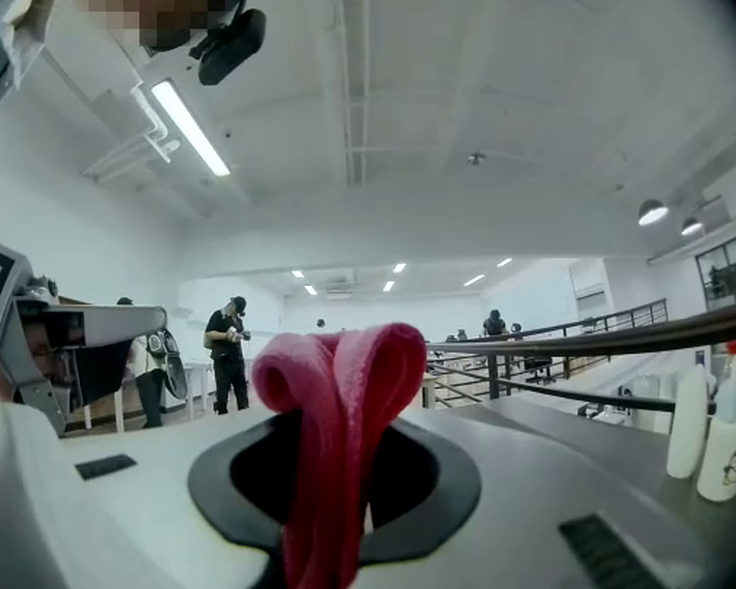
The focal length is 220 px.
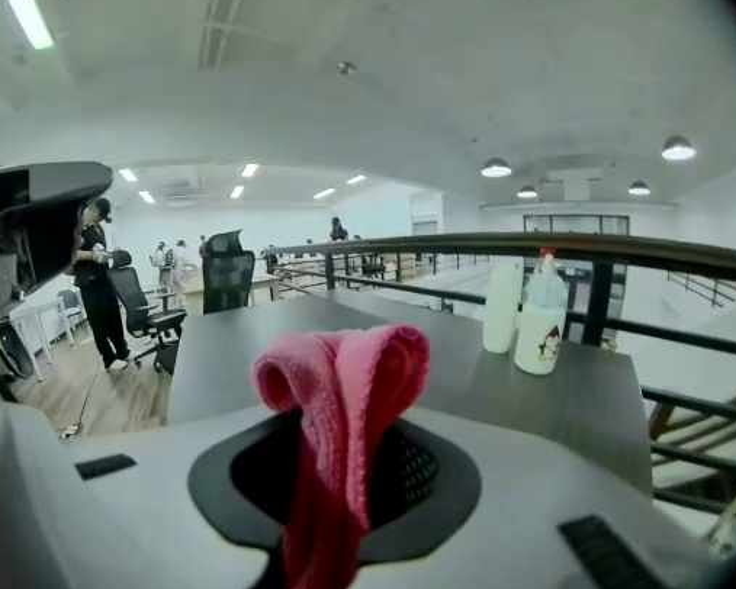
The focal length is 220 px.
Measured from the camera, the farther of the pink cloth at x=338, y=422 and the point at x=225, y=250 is the point at x=225, y=250.
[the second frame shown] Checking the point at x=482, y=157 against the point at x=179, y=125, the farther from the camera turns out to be the point at x=482, y=157.
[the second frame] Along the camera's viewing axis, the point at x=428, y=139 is three hundred eighty-nine centimetres out.
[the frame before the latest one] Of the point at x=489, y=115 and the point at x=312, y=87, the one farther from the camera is the point at x=489, y=115.
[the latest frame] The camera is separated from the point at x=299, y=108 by two hundred thirty-two centimetres.
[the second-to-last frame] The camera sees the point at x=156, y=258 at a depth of two hundred twenty-five centimetres.
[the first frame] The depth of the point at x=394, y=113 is two hundred eleven centimetres.
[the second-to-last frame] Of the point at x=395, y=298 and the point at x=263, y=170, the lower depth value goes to the point at x=263, y=170.
